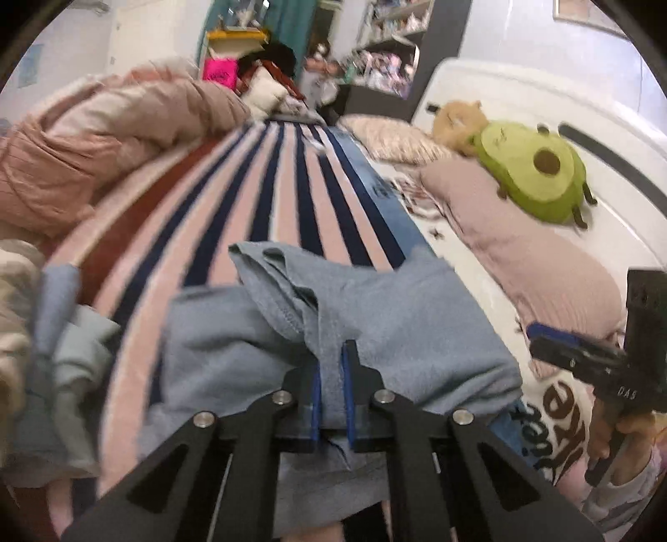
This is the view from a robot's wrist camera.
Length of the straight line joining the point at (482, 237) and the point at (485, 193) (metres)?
0.18 metres
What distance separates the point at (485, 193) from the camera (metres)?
0.51 metres
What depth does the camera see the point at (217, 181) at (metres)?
0.46 metres
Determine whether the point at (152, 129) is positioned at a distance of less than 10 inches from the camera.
nope
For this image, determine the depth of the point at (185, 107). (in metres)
0.50 metres
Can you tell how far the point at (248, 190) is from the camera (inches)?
18 inches
